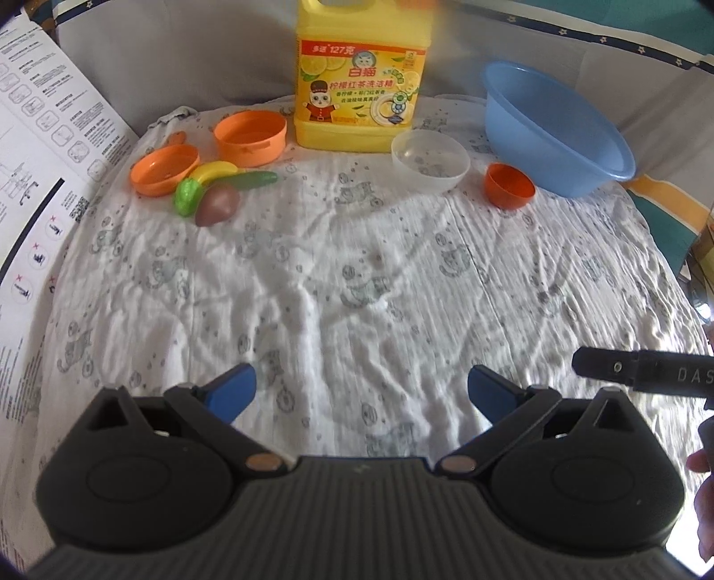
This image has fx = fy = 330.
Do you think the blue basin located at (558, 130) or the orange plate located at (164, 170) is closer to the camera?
orange plate
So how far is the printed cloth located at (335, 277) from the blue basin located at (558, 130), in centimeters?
51.4
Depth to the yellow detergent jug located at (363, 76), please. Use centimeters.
31.5
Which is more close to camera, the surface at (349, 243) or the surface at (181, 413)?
surface at (181, 413)
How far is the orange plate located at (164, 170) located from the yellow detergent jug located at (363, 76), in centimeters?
26.7
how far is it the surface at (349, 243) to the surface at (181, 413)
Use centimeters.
24.8
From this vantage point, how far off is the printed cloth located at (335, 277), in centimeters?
28.7
